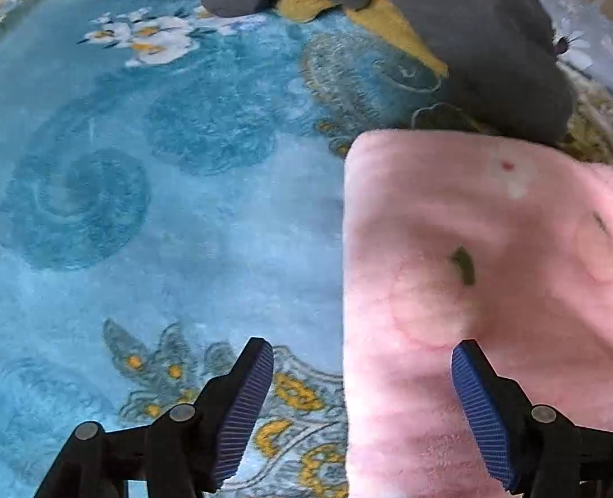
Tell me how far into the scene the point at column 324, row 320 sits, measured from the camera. 19.7 cm
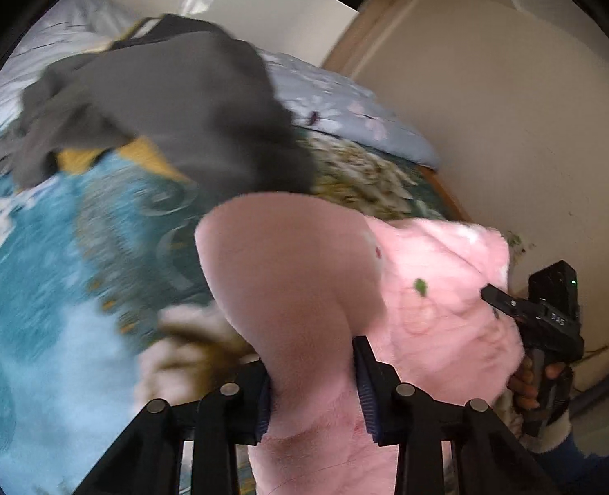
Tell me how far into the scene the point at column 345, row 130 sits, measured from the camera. 59.0 cm
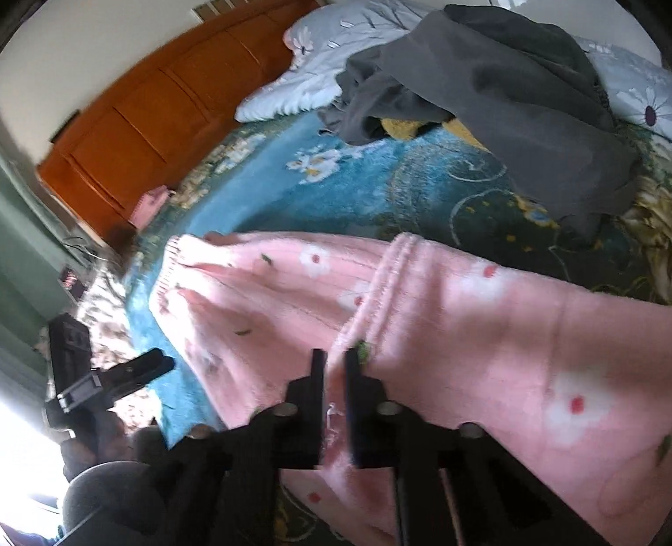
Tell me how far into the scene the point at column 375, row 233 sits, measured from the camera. 28.8 cm
